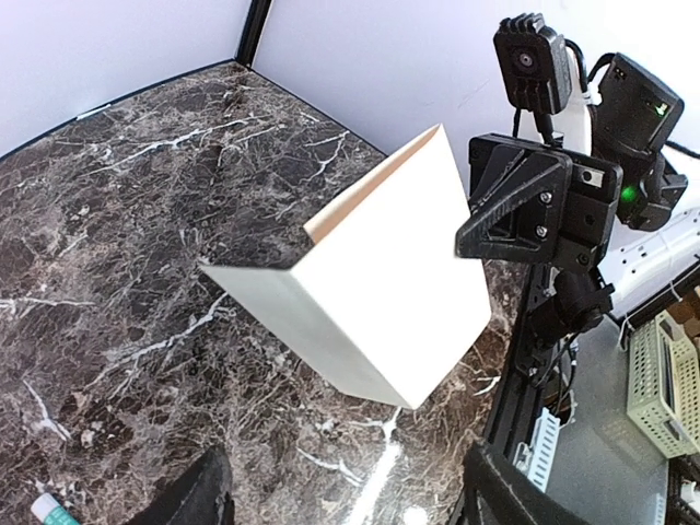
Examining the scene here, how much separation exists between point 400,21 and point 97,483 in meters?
0.758

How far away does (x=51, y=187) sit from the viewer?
14.40 inches

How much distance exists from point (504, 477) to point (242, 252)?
0.391 metres

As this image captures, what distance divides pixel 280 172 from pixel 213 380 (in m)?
0.314

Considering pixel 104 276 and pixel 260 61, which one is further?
pixel 260 61

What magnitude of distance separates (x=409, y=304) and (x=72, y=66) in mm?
571

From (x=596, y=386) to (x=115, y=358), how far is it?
0.692 meters

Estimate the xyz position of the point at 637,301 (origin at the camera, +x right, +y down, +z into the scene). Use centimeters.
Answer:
(61.2, 7.7, 60.6)

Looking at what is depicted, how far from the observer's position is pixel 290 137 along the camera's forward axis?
0.583 metres

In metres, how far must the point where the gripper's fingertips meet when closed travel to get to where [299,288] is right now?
0.062

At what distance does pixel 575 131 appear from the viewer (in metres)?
0.185

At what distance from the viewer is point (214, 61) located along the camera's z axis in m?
0.680

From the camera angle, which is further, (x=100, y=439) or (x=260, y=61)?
(x=260, y=61)

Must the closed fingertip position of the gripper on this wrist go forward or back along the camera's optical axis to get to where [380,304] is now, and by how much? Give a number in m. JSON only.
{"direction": "forward", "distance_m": 0.063}

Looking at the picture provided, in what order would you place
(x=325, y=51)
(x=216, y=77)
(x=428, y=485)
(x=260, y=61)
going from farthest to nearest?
(x=260, y=61) → (x=325, y=51) → (x=216, y=77) → (x=428, y=485)

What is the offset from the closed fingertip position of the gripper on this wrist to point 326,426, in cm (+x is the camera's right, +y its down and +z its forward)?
(-1.6, 10.3, 24.9)

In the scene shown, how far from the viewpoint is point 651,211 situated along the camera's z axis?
0.237 m

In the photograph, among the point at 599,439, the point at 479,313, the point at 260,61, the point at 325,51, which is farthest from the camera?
the point at 260,61

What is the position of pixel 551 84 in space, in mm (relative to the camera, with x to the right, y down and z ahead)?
(111, -94, 160)

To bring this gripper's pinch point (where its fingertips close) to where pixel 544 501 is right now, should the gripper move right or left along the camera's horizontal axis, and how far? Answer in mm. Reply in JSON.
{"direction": "right", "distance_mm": 37}

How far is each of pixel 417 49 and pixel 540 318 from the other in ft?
1.613

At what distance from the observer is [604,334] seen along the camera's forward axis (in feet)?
1.997

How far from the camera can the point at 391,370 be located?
177 mm

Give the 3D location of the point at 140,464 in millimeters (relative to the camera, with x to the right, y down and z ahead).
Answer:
(-170, 170, 256)

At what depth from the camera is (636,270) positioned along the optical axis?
380 mm

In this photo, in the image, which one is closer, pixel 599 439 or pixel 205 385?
pixel 205 385

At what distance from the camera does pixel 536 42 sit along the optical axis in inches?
5.81
